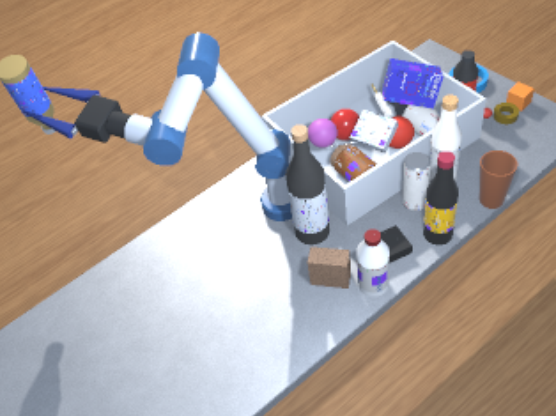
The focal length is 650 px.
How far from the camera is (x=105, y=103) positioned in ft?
3.924

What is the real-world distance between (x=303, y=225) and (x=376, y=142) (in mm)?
271

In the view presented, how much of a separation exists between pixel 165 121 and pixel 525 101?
887 mm

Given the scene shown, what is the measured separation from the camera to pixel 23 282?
85.86 inches

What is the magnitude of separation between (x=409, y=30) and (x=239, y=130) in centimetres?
178.3

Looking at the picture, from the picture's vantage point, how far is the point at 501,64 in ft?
8.503

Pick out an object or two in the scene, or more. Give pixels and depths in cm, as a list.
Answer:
- cup (496, 184): 132.4 cm
- bottle (447, 135): 133.1 cm

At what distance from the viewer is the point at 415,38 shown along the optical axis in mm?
2767

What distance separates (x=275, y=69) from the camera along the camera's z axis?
9.007 feet

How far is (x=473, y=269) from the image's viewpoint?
2.007m

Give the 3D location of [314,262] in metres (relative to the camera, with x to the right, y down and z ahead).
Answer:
(0.070, 0.106, 1.262)

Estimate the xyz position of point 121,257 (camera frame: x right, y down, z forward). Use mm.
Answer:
(-347, 109, 1429)

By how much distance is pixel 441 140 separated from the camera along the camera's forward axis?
4.401 feet

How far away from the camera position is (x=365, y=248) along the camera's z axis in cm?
120.1

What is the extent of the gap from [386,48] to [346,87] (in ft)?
0.457
